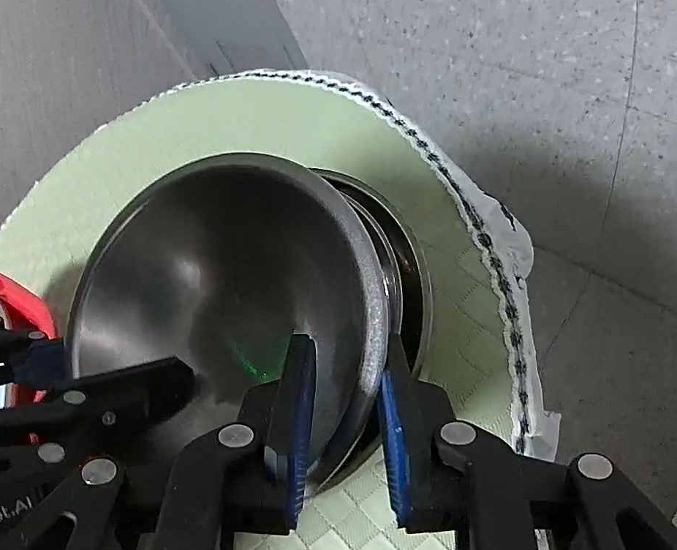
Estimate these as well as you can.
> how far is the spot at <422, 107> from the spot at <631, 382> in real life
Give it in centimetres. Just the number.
76.7
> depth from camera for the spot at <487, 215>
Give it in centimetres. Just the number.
21.5
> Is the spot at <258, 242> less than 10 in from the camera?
yes
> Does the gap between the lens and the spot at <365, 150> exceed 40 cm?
no
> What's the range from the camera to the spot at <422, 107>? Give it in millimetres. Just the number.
915
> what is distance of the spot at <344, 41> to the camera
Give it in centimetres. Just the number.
88.2
